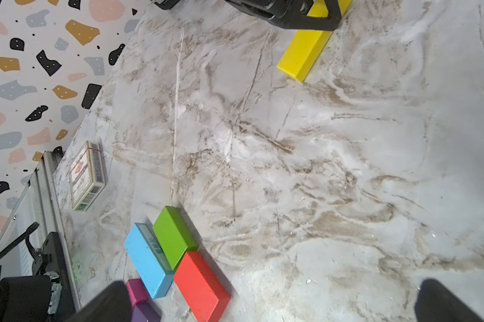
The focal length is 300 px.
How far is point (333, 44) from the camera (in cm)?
27.9
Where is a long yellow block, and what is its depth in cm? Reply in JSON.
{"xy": [303, 51], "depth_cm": 27.9}
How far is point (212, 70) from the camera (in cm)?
37.4
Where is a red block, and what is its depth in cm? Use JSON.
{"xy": [206, 296], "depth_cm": 26.2}
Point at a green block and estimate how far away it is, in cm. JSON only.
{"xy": [174, 236], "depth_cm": 30.7}
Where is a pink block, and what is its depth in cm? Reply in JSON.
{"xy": [139, 296], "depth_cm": 32.0}
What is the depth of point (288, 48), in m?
0.29
